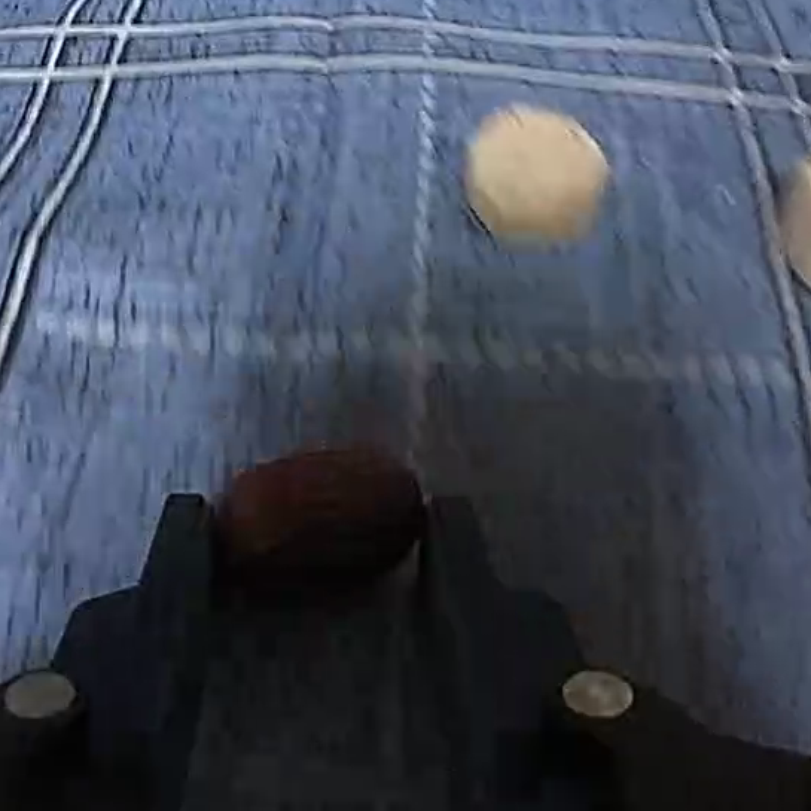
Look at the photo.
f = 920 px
What's the brown fruit at <314, 524>'s width? Give it in inches. No need to be exact.
Answer: 1 inch.
How far back from the lens is the brown fruit at <314, 524>?
A) 8 inches B) 4 inches
Answer: B
